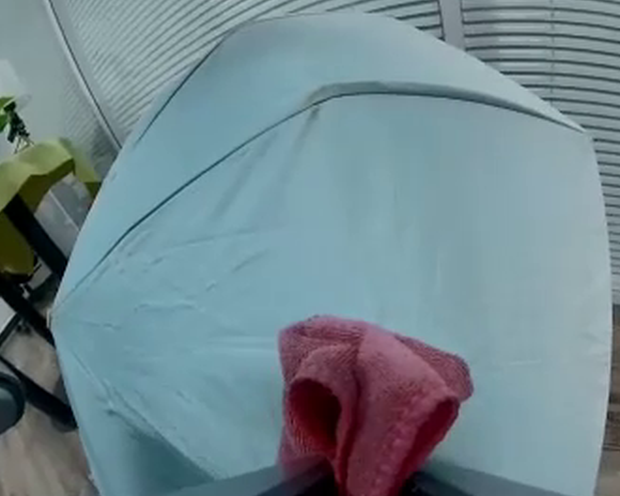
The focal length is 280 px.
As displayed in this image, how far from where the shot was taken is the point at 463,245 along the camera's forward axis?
0.122m

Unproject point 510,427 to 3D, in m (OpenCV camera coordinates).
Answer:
(0.098, 0.087, 0.100)

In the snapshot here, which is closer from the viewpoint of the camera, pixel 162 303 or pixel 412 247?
pixel 412 247

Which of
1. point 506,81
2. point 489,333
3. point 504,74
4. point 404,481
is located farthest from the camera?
point 504,74

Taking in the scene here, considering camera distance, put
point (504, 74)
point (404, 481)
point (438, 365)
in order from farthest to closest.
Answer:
point (504, 74), point (438, 365), point (404, 481)

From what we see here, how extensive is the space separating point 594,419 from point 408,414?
0.534 ft

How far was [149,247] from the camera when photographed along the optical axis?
0.184 meters

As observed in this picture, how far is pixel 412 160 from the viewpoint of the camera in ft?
0.435

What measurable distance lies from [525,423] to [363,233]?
129 mm

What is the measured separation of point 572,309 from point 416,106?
0.145 m

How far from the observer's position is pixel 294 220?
0.134 meters

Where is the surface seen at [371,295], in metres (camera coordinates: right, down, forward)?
(0.026, 0.020, 0.117)

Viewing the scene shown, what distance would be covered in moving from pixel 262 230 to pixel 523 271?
0.134 metres

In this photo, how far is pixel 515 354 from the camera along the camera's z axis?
11.0 centimetres

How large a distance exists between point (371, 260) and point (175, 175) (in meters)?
0.149

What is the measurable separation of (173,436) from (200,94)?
0.859 feet

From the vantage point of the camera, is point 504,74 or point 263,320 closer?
point 263,320

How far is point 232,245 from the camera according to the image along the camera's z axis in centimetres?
14.6

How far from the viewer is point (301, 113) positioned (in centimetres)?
14.7

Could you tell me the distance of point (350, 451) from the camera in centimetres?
7.4

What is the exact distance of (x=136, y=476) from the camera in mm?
148

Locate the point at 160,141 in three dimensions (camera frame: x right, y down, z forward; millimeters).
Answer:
(-131, -95, 245)

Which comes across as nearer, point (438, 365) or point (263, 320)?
point (438, 365)
